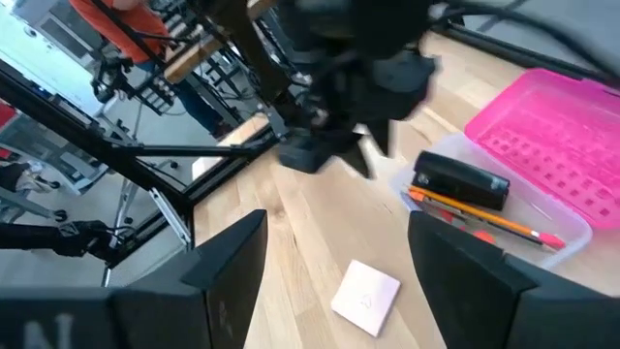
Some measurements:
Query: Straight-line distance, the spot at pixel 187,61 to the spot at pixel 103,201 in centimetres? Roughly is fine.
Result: I'd say 265 cm.
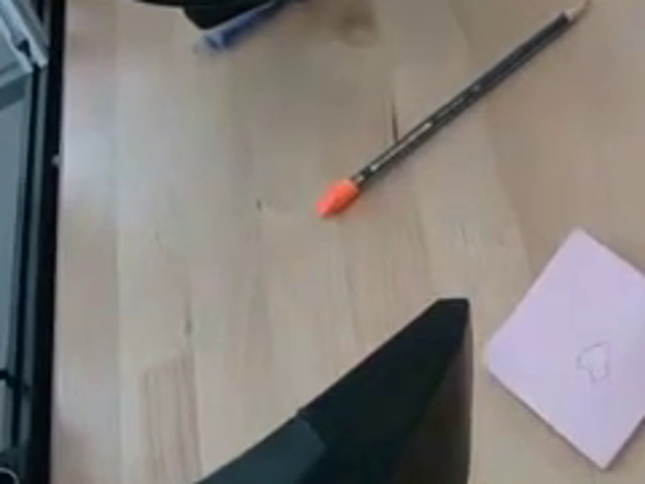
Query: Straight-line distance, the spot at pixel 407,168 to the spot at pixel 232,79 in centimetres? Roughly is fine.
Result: I'd say 16 cm.
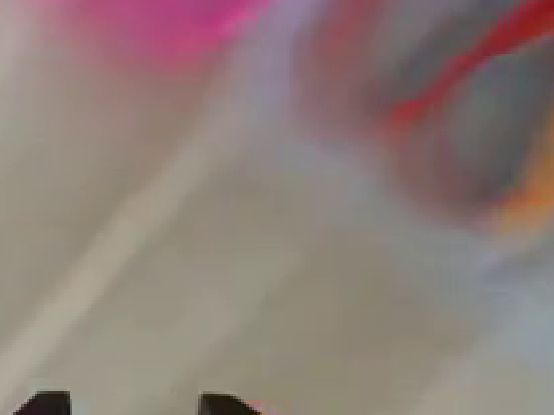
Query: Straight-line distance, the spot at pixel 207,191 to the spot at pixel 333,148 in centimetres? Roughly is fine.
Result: I'd say 3 cm.
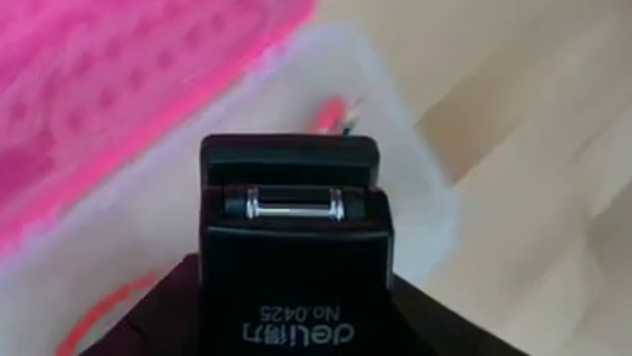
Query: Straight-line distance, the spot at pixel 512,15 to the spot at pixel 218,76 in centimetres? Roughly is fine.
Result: I'd say 21 cm.
